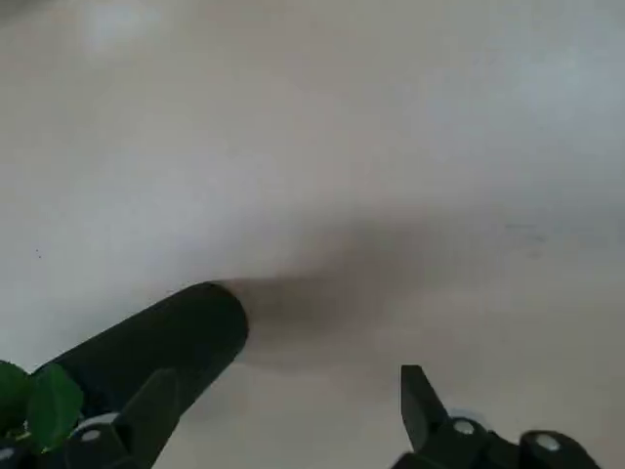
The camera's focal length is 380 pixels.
Who is nearer to the camera, the spot at (49,384) or the spot at (486,197)?
The spot at (49,384)
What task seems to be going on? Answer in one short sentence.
The gripper seems to be picking up or placing a dark cylindrical object near some green leaves.
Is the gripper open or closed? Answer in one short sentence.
The gripper is open, with its two fingers spread apart.
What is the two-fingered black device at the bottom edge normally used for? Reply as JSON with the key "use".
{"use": "grasping and holding objects"}
